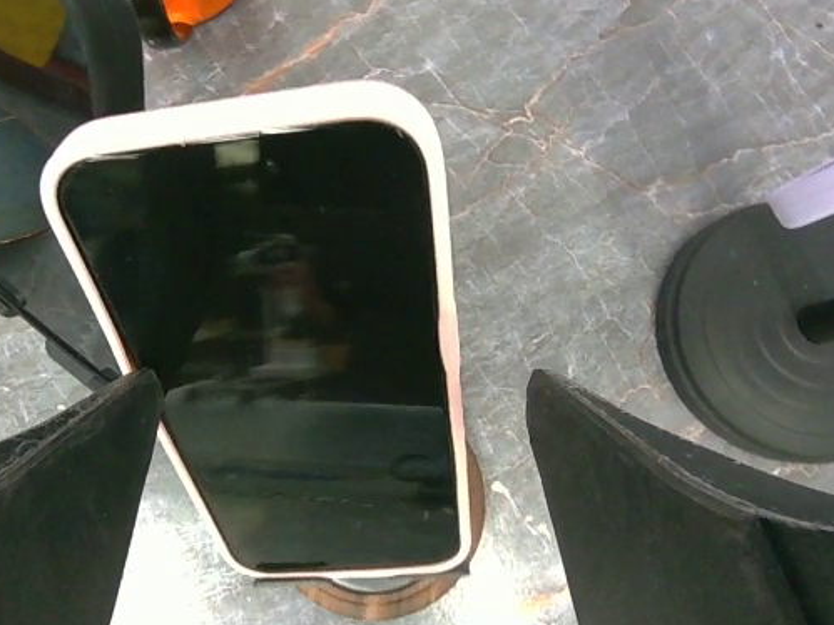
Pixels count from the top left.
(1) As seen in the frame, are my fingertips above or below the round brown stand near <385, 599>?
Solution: Above
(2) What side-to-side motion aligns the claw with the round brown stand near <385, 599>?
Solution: Right: 1.6 cm
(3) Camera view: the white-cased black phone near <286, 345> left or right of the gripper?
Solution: Left
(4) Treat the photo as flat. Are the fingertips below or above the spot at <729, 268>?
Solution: Below
